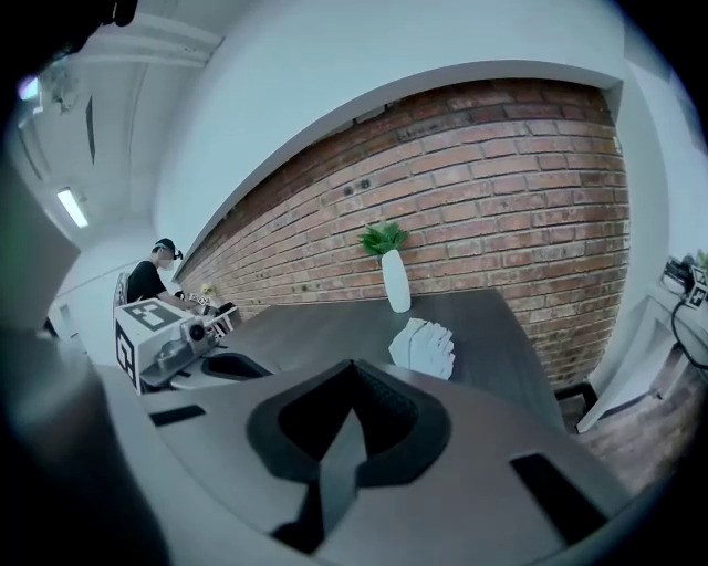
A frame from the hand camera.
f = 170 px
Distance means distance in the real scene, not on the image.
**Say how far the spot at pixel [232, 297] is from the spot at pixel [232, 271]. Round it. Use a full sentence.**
The straight-line distance between the spot at pixel [232, 297] and the spot at pixel [232, 271] is 13 in.

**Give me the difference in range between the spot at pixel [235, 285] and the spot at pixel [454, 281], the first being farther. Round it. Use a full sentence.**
The front-to-back separation from the spot at pixel [454, 281] back to the spot at pixel [235, 285] is 27 in.

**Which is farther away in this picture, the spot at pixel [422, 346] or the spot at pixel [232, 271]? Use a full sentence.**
Measured from the camera, the farther of the spot at pixel [422, 346] and the spot at pixel [232, 271] is the spot at pixel [232, 271].

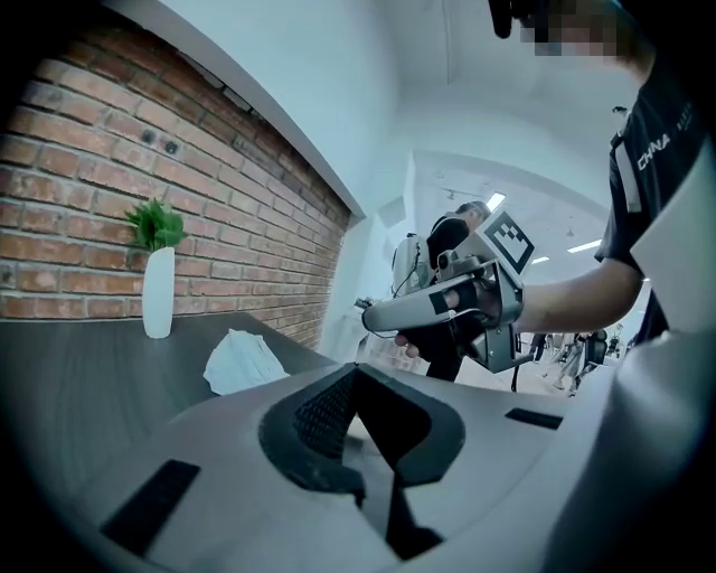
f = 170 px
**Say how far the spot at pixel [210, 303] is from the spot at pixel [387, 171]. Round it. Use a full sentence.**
The straight-line distance between the spot at pixel [210, 303] and the spot at pixel [387, 171] is 53 in.

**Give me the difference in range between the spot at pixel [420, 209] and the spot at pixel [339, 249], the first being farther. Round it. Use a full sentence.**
The front-to-back separation from the spot at pixel [339, 249] back to the spot at pixel [420, 209] is 93 in.

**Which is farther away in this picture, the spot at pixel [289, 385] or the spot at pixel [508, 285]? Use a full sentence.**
Measured from the camera, the farther of the spot at pixel [289, 385] and the spot at pixel [508, 285] is the spot at pixel [508, 285].

